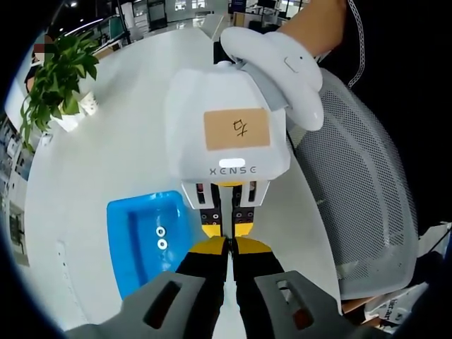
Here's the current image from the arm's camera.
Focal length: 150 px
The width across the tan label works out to 1.4cm.
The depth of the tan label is 5.4cm.
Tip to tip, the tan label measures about 2.4cm.
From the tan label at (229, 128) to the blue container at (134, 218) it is 23.3cm.
